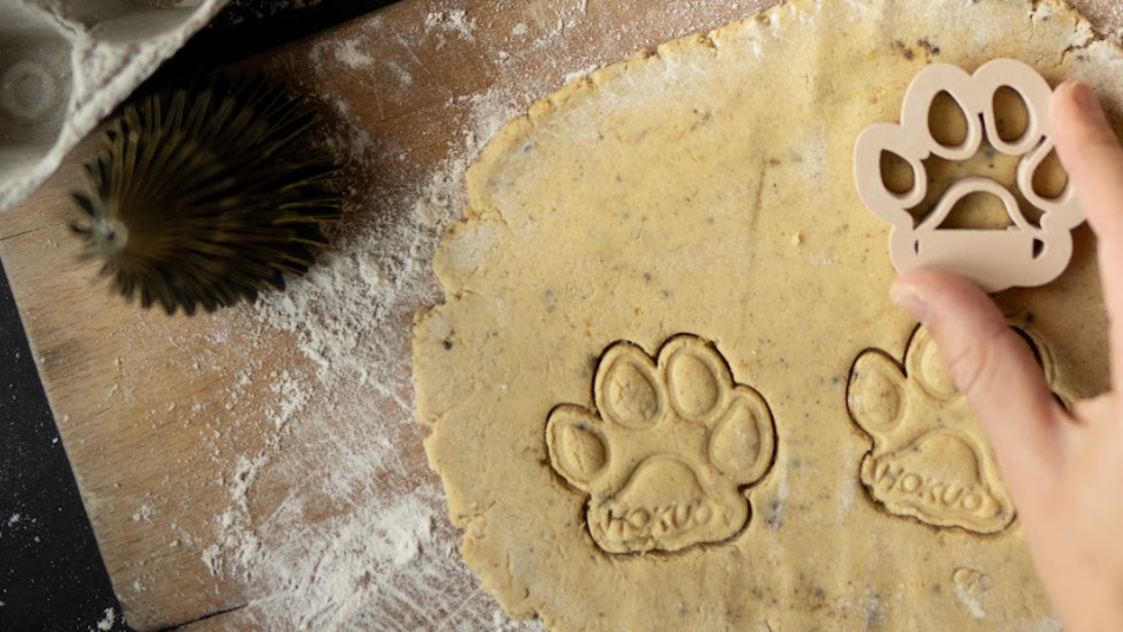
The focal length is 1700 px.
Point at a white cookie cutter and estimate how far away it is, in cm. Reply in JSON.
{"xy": [919, 145], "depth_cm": 49.6}
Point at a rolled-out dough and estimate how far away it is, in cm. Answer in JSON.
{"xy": [744, 360], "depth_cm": 50.1}
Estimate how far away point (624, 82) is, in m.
0.507
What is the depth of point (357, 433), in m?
0.509
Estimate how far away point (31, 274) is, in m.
0.507
